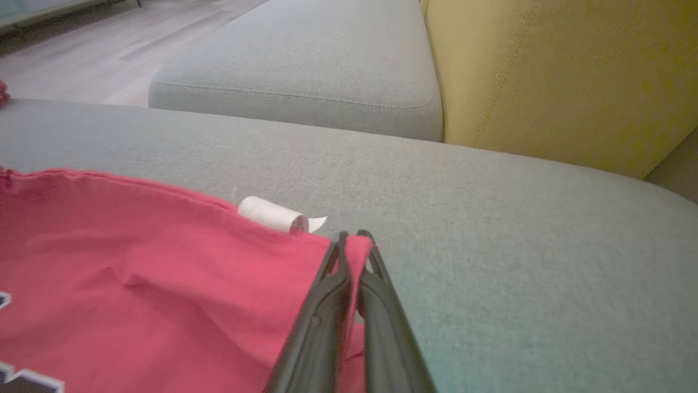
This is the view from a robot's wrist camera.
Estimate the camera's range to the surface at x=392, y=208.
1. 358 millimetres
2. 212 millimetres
2
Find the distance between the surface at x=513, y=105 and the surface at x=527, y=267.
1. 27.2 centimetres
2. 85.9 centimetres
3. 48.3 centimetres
1
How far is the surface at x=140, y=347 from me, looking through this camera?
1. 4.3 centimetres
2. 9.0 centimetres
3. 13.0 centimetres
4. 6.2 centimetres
3
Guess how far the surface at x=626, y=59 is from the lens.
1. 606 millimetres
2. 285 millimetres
2
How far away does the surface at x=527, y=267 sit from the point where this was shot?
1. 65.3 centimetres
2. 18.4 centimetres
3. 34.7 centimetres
2
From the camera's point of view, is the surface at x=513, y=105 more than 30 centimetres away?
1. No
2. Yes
2
